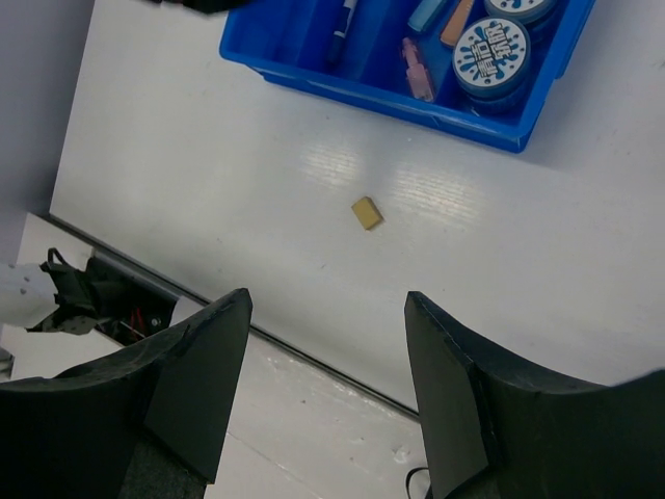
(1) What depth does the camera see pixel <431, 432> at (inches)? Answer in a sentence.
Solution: The scene depth at pixel <431, 432> is 4.1 inches.
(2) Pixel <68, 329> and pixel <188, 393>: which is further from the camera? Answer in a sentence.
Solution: Of pixel <68, 329> and pixel <188, 393>, the more remote from the camera is pixel <68, 329>.
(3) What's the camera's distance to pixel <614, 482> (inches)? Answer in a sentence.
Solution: Along the camera's viewing axis, pixel <614, 482> is 1.6 inches out.
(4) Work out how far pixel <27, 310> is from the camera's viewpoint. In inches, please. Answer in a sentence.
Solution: The distance from the camera to pixel <27, 310> is 18.5 inches.
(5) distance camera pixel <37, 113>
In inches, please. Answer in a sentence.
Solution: Pixel <37, 113> is at a depth of 27.6 inches.
